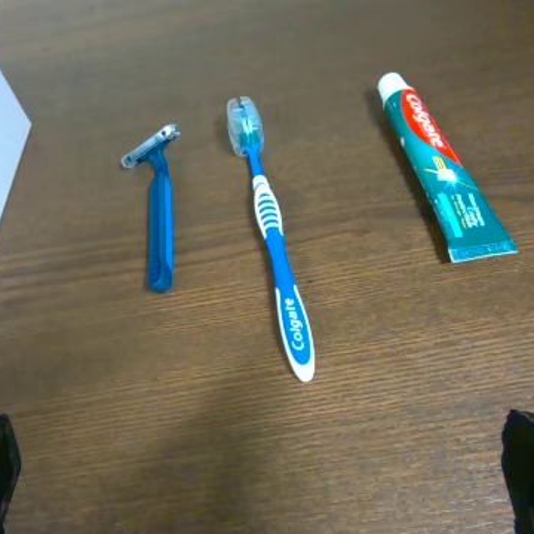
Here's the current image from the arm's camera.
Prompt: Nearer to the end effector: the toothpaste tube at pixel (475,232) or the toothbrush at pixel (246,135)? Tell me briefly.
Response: Looks like the toothpaste tube.

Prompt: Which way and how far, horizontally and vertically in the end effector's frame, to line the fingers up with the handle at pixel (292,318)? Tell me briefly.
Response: The gripper should go 21 mm right and 48 mm down.

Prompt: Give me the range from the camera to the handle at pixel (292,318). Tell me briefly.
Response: I'd estimate 231 mm.

